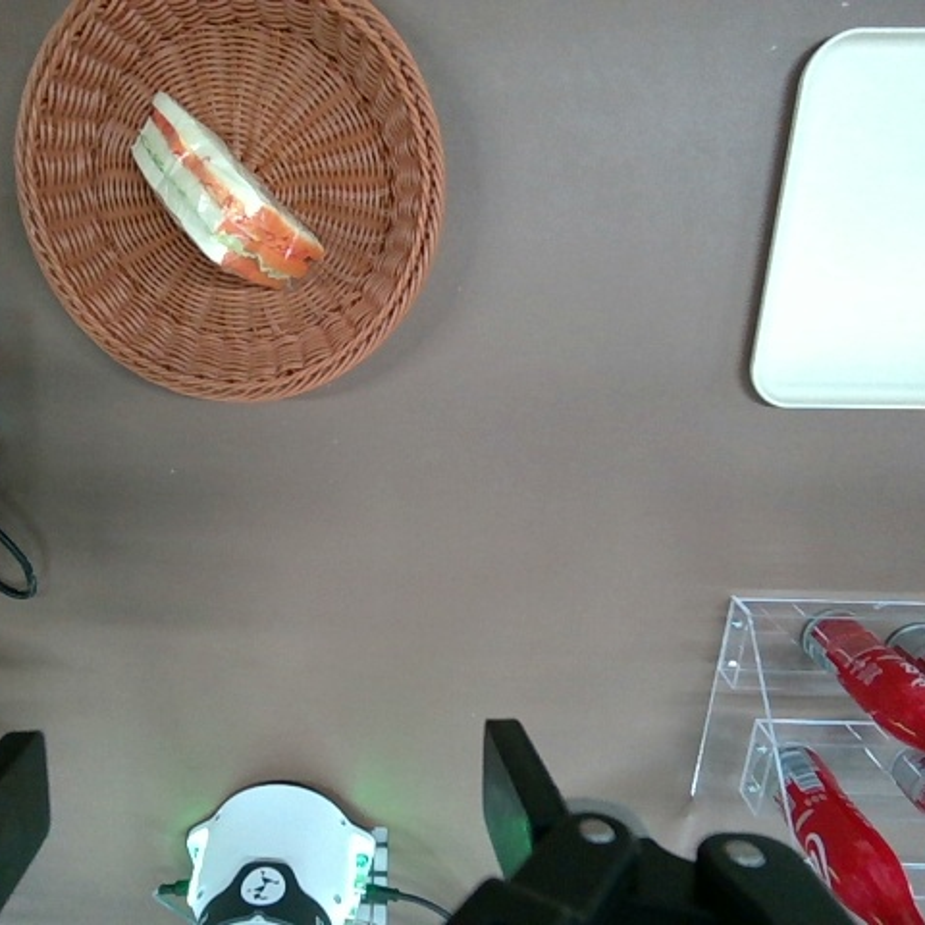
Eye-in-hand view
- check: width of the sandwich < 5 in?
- yes
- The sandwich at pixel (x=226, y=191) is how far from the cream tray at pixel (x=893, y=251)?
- 19.3 in
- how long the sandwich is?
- 5.9 in
